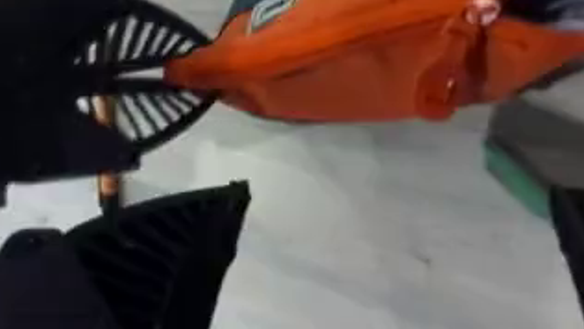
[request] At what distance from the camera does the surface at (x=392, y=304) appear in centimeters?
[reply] 38.1 cm
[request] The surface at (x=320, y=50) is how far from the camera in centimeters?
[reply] 26.7 cm
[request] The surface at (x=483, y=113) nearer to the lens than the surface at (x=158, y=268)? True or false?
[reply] False
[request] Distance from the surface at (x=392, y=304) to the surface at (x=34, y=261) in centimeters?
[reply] 26.6 cm
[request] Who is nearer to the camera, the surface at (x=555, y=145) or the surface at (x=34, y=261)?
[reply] The surface at (x=34, y=261)
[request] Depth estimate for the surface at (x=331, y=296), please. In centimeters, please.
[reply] 41.0 cm
